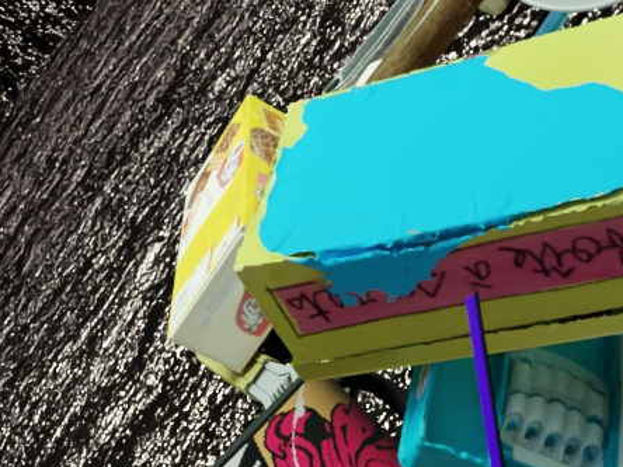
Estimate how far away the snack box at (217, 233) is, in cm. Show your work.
Endpoints: (249, 95), (229, 371)
True size ≈ 21.2 cm
Size in pixels = sqrt((249 - 229)^2 + (371 - 95)^2) = 277 px
Focal length ≈ 1290 px
Distance = focal length * true size / size in pixels = 1290 * 21.2 / 277 = 98.7 cm
